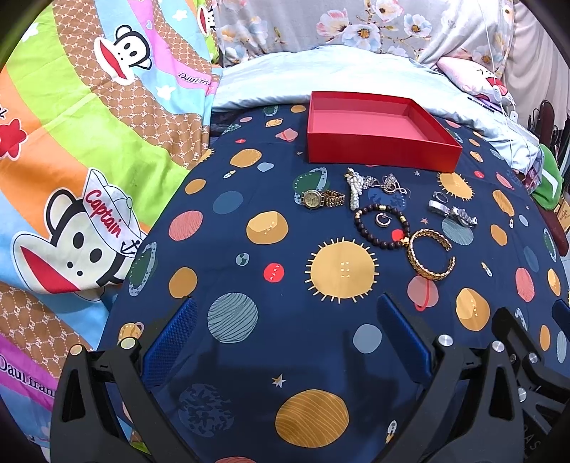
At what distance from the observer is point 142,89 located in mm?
349

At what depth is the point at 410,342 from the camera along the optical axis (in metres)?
0.070

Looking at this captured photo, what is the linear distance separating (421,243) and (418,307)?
74mm

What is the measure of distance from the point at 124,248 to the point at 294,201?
0.267 metres

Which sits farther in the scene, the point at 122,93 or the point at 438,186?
the point at 122,93

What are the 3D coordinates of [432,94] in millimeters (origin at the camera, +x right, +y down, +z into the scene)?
(482, -448, 489)

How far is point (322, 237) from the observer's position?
0.226 metres

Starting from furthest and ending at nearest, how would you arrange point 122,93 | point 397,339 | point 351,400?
point 122,93, point 351,400, point 397,339

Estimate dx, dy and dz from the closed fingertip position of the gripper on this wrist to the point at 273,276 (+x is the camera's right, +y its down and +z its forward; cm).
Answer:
(-1.1, 0.7, 7.1)

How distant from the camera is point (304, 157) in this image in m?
0.322

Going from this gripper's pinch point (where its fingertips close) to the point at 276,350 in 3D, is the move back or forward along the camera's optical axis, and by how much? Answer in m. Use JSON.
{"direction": "forward", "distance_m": 0.027}

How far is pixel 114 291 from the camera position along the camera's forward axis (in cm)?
23.4

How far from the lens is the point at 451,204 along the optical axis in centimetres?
23.4

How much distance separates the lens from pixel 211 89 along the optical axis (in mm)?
525

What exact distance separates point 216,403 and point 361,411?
4.47 inches

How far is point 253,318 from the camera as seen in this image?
0.177 meters

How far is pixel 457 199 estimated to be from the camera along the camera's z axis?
0.778 ft

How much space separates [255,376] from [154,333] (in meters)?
0.107

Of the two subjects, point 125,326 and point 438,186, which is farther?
point 438,186

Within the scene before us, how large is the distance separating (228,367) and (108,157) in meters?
0.352

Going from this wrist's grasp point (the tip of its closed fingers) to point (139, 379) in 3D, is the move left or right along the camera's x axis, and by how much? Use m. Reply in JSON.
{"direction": "left", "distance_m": 0.046}

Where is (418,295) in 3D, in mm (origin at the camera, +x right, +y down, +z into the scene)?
(124, 60, 171)

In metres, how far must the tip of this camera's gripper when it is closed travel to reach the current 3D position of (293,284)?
0.066

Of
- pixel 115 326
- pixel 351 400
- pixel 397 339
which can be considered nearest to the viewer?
pixel 397 339

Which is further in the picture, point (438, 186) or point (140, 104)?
point (140, 104)

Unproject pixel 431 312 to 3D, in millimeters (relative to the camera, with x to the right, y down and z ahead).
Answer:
(134, 74, 157)

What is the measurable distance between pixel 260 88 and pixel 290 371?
60.9 centimetres
